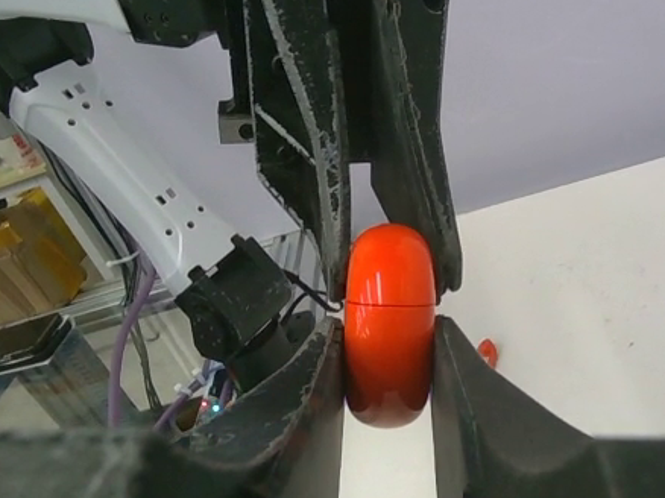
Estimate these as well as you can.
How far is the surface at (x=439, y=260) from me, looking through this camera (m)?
0.151 metres
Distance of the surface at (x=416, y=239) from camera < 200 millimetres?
yep
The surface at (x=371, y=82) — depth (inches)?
7.7 inches
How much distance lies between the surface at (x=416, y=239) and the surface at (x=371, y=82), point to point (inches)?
3.2 inches
